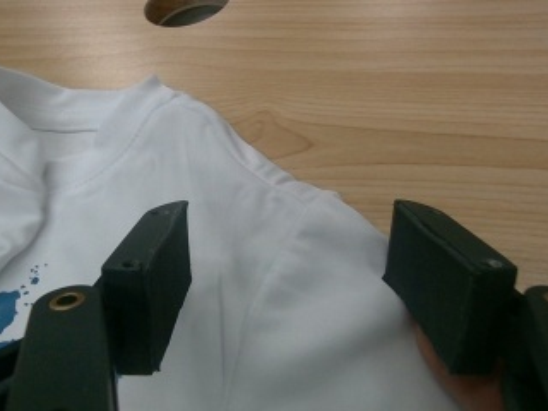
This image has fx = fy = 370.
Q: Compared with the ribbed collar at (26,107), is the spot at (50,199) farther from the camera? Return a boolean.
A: false
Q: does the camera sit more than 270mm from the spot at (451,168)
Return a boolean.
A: false
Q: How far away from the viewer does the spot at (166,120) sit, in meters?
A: 0.141m
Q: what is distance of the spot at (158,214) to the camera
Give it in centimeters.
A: 8.8cm
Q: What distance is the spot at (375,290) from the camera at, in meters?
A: 0.090m
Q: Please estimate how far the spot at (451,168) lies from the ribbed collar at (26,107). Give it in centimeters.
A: 17.5cm
